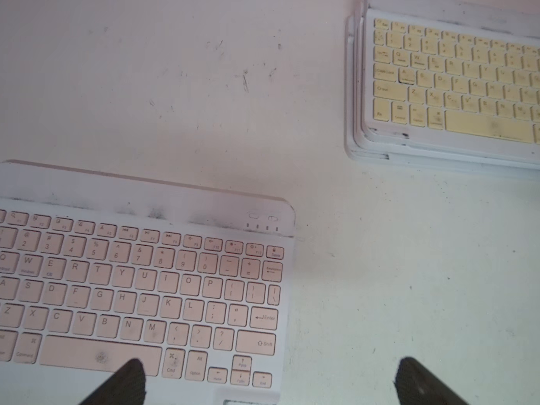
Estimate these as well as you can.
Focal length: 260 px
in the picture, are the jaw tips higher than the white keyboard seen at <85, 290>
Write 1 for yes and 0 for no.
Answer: 0
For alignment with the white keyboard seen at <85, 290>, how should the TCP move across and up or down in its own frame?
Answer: 13.9 cm left, 4.0 cm down
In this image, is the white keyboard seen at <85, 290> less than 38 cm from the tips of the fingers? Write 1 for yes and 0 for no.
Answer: 1
